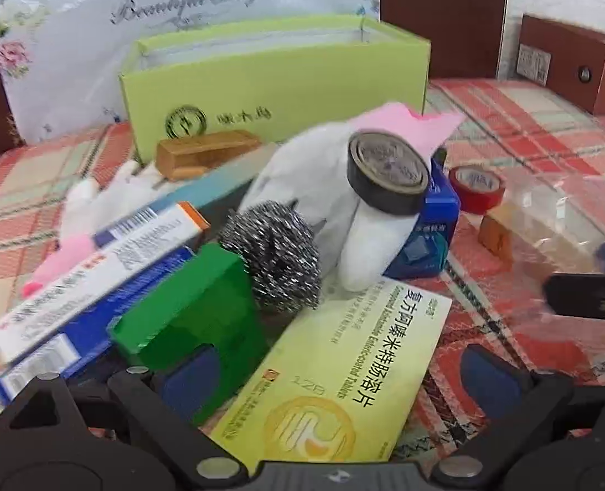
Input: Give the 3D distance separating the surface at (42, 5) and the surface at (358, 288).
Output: 46.8 centimeters
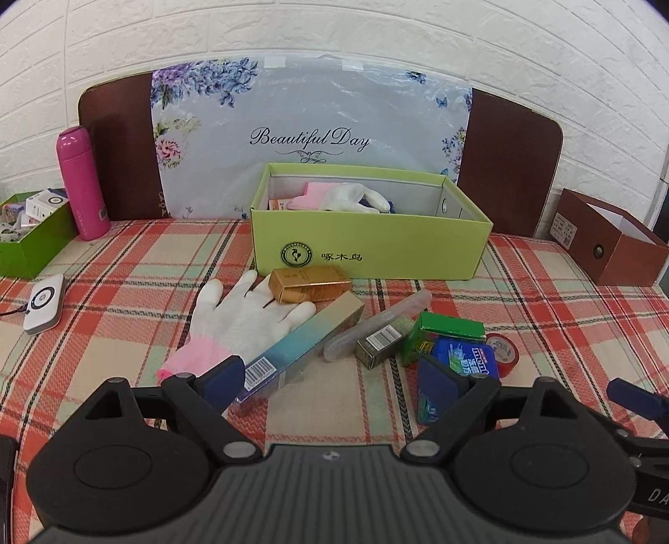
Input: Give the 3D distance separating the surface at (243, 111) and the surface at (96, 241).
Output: 32.0 centimeters
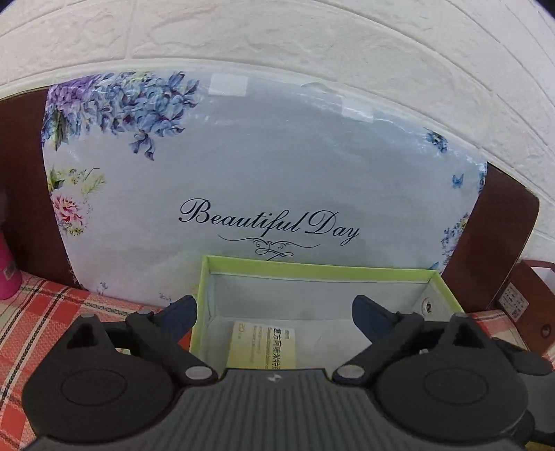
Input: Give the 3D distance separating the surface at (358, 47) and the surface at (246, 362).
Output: 30.9 centimeters
